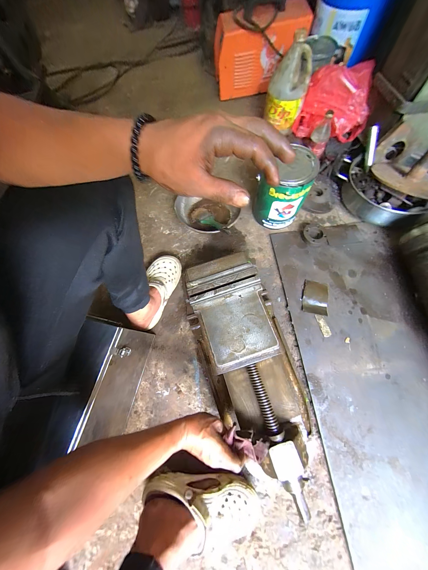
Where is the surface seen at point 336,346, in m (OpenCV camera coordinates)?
(0.367, 0.184, 0.559)

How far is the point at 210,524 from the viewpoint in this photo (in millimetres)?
381

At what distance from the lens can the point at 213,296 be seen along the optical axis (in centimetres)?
50.5

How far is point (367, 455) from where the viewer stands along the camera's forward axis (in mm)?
479

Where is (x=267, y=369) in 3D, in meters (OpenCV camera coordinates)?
(0.139, 0.221, 0.489)

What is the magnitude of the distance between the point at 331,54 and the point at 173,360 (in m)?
1.329

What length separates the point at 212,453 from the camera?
1.118 feet

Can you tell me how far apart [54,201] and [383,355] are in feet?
2.726

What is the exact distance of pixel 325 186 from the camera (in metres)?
0.735

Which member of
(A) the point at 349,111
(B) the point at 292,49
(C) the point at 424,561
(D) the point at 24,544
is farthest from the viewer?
(A) the point at 349,111

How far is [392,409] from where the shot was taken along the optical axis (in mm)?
510

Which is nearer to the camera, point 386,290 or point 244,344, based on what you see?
point 244,344

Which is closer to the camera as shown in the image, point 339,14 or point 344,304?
point 344,304

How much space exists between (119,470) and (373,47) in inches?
57.01

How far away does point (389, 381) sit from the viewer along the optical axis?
20.88 inches

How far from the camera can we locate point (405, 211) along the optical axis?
0.592m

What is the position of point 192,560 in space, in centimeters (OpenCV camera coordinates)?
(-5.1, 64.3, 43.6)

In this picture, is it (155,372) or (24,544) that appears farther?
(155,372)

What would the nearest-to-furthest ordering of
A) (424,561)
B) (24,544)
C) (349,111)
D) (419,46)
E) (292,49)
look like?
(24,544), (424,561), (419,46), (292,49), (349,111)

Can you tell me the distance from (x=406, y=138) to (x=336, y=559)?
3.979 feet

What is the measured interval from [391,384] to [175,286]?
0.701 m

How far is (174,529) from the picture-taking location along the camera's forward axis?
1.178ft

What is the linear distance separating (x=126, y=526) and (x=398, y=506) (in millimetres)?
660
